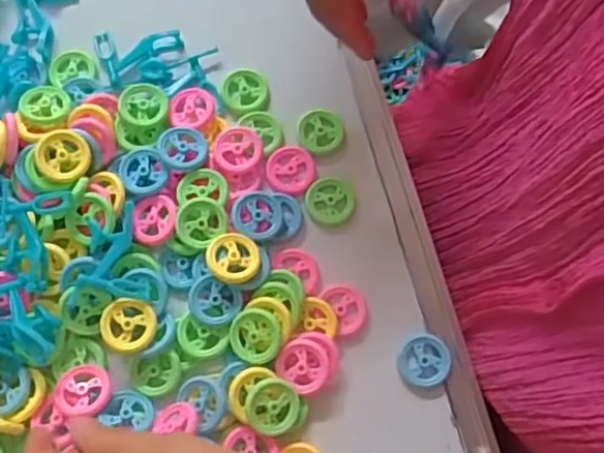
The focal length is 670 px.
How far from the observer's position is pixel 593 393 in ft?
1.026

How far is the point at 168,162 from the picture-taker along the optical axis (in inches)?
15.29

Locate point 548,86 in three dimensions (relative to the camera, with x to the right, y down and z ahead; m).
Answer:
(0.133, -0.076, 0.364)

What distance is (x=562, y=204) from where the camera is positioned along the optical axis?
332 mm

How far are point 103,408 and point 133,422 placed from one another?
18mm

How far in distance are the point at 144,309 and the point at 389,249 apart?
0.146m

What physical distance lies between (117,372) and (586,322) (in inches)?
9.74

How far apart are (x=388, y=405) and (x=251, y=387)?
7.7 cm

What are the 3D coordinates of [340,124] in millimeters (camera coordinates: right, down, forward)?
(24, -62, 410)

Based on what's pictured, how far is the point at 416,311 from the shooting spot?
0.388 meters

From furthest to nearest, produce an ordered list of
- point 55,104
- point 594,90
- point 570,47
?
point 55,104 → point 570,47 → point 594,90

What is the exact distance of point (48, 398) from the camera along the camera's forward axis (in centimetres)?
35.6

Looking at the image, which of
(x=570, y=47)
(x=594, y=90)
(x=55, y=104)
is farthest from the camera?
(x=55, y=104)

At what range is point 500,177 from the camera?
1.261ft

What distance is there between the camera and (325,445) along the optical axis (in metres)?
0.365

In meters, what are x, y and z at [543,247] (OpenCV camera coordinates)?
(0.124, 0.011, 0.347)

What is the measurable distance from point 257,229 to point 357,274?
0.210ft

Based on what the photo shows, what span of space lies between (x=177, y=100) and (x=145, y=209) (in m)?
0.071

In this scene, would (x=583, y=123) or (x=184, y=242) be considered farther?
(x=184, y=242)

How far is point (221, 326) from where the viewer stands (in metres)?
0.370

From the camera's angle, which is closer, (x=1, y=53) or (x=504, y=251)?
(x=504, y=251)

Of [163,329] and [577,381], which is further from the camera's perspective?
[163,329]

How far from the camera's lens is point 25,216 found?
0.369 m
